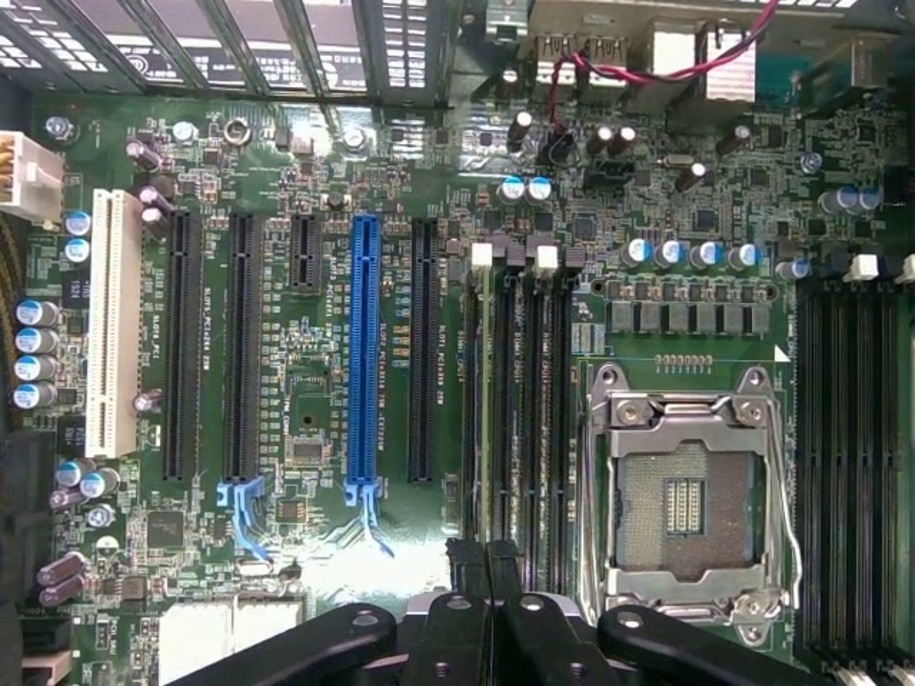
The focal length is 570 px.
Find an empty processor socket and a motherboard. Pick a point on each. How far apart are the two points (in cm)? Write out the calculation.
Empty processor socket: at (686, 493), depth ≈ 20.4 cm
Motherboard: at (302, 388), depth ≈ 19.8 cm
Offset across the image ≈ 14.4 cm
Depth offset = 20.4 - 19.8 = 0.6 cm
Straight-line distance = √(offset across the image² + depth offset²) = √(14.4² + 0.6²) = 14.4 cm
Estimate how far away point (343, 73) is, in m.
0.18
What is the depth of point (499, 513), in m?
0.20
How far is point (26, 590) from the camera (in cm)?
17.4
